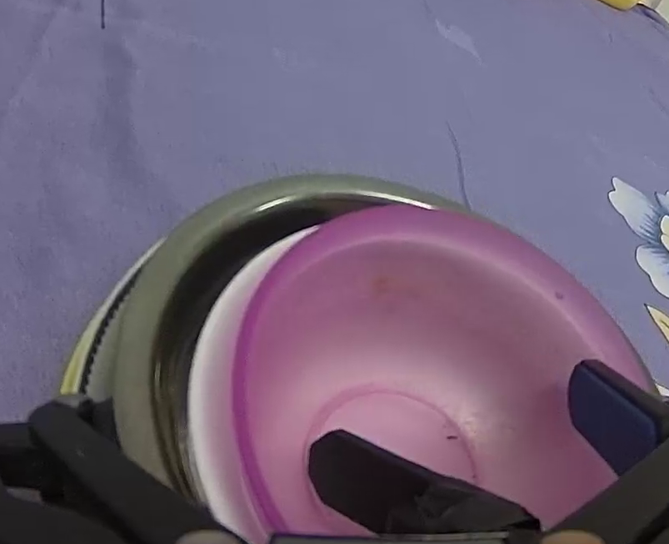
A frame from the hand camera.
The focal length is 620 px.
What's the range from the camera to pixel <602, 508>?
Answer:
6.7 centimeters
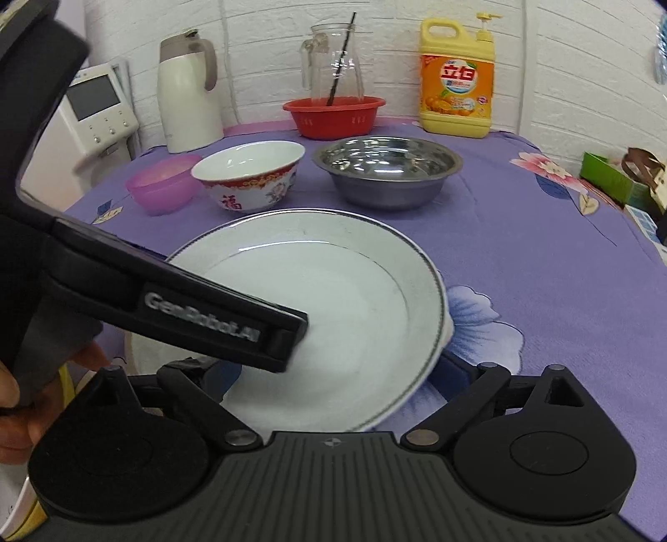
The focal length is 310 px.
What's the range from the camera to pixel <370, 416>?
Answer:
10.5 centimeters
